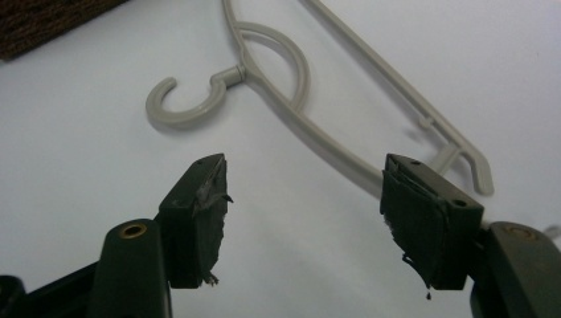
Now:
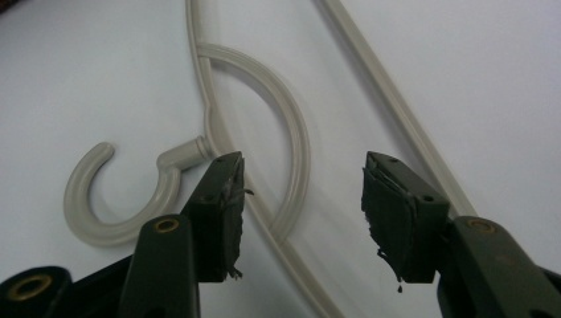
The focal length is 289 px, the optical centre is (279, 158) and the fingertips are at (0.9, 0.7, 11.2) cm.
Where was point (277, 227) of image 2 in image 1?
[293, 104]
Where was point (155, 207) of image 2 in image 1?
[209, 103]
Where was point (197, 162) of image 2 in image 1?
[237, 81]
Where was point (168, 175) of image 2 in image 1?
[219, 85]
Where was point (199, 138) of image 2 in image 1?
[238, 65]
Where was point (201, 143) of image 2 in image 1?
[240, 67]
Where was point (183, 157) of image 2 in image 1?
[228, 75]
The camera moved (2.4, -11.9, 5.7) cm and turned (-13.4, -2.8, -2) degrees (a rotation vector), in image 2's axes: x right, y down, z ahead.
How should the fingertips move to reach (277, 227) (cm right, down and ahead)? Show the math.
Match in image 1: (293, 104)
Lens distortion: small
Without the rotation = (293, 104) rotated by (13.4, 2.8, 2) degrees = (312, 30)
Shift in y = 30 - 227 = -197 px
Pixels from centre = 30 - 158 = -128 px
Depth = (focal length * move down - pixels from centre * move ahead) / shift = (289 * (-11.9) - (-128) * 5.7) / (-197) = (-3439.1 - (-729.6)) / (-197) = -2709.5 / (-197) = 13.8 cm
Right of the camera = (x - centre x) * depth / focal length = (277 - 279) * 13.8 / 289 = -0.1 cm
Down from the camera = (y - centre y) * depth / focal length = (227 - 158) * 13.8 / 289 = 3.3 cm
From the fingertips = (right, down, depth) - fingertips = (-0.1, 3.3, 13.8) - (0.9, 0.7, 11.2) = (-1.0, 2.6, 2.6) cm
Would the fingertips close on that exact spot? no
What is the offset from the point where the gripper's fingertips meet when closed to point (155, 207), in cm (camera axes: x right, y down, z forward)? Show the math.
Match in image 1: (209, 103)
Lens distortion: small
Without the rotation = (209, 103) rotated by (13.4, 2.8, 2) degrees = (222, 27)
Shift in y = 27 - 207 = -180 px
Pixels from centre = 27 - 158 = -131 px
Depth = (focal length * move down - pixels from centre * move ahead) / shift = (289 * (-11.9) - (-131) * 5.7) / (-180) = (-3439.1 - (-746.7)) / (-180) = -2692.4 / (-180) = 15.0 cm
Right of the camera = (x - centre x) * depth / focal length = (155 - 279) * 15.0 / 289 = -6.4 cm
Down from the camera = (y - centre y) * depth / focal length = (207 - 158) * 15.0 / 289 = 2.5 cm
From the fingertips = (right, down, depth) - fingertips = (-6.4, 2.5, 15.0) - (0.9, 0.7, 11.2) = (-7.3, 1.8, 3.8) cm
Would the fingertips close on that exact spot? no
